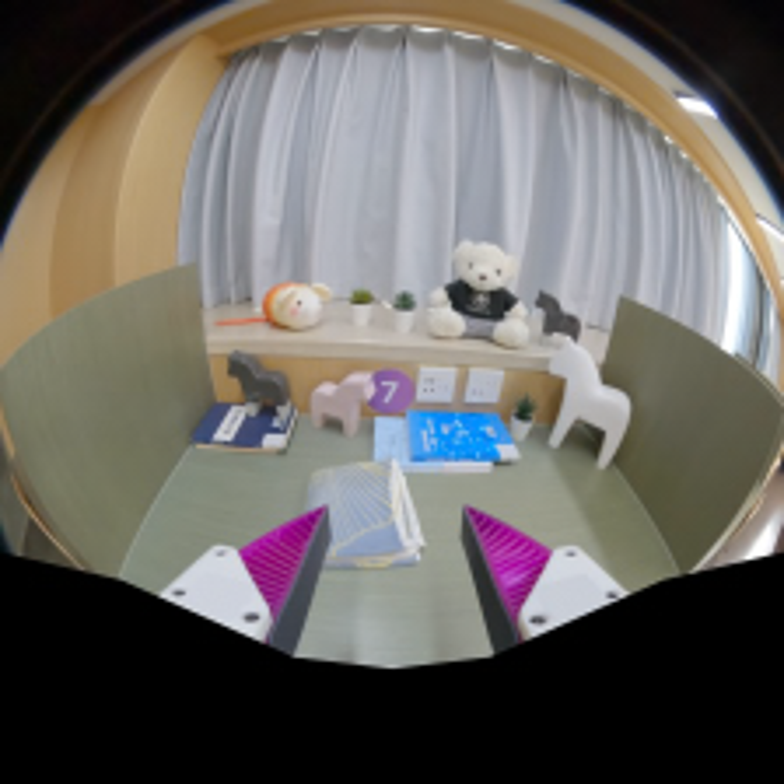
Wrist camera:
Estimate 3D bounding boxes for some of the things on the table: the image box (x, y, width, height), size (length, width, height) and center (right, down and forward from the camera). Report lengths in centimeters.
1. folded light blue cloth: [304, 462, 120, 105], [21.1, 18.0, 2.8], [-5.2, 20.1, 48.5] cm

